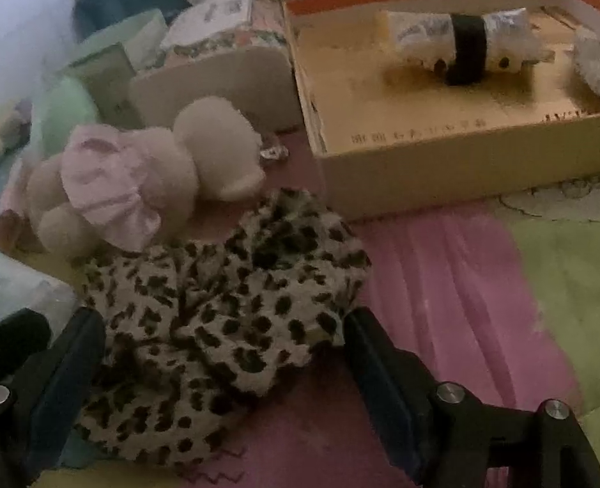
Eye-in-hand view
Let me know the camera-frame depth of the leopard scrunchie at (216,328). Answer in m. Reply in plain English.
It's 0.104 meters away.

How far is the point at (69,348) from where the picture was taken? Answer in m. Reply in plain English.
Depth: 0.084 meters.

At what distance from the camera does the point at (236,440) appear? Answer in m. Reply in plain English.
Looks like 0.108 meters.

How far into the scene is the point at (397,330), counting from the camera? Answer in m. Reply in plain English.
It's 0.124 meters away.

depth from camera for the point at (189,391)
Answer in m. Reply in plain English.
Close to 0.097 meters.

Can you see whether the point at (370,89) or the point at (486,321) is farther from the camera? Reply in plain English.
The point at (370,89) is further away.

